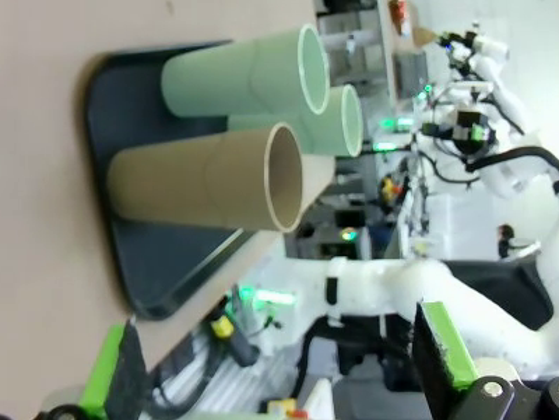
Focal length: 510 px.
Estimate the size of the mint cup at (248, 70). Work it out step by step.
Real size ≈ 17.2 cm
Edge pixels: (162, 74), (327, 68)
Size in pixels = √((327 − 162)² + (74 − 68)²) = 165 px
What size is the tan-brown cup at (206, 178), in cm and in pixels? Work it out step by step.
Real size ≈ 16.9 cm
Edge pixels: (108, 178), (302, 178)
Size in pixels = 302 − 108 = 194 px
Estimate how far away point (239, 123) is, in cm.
64.9
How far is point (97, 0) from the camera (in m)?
0.447
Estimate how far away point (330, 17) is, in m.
3.753
